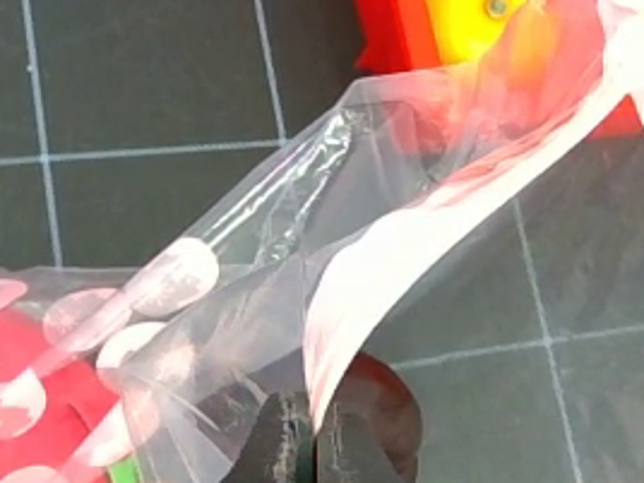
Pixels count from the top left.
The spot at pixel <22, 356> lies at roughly 27.1 centimetres from the camera.
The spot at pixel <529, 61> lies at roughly 19.9 centimetres from the camera.
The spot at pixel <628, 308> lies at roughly 45.3 centimetres from the camera.
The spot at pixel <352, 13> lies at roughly 46.1 centimetres from the camera.
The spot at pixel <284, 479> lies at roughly 10.6 centimetres from the camera.
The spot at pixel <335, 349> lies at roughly 13.1 centimetres from the camera.
